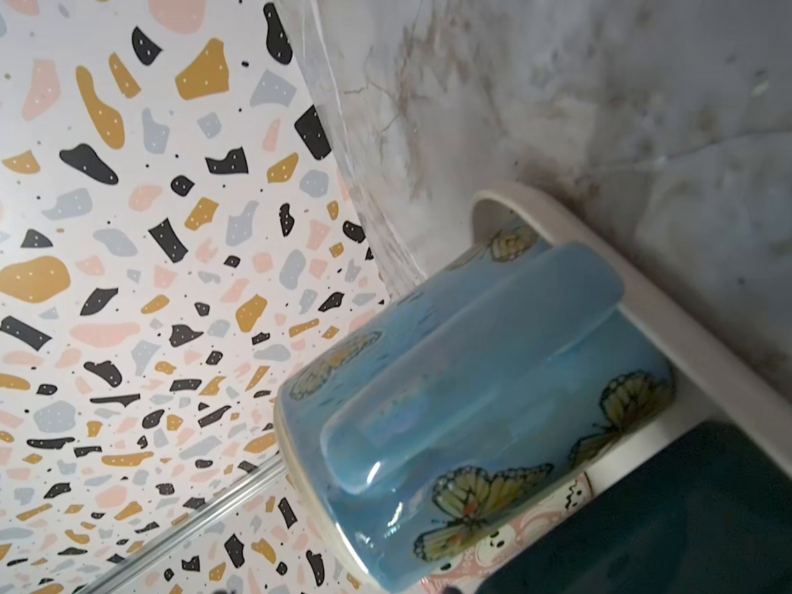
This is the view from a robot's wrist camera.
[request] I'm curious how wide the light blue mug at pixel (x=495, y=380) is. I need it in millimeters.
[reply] 102 mm
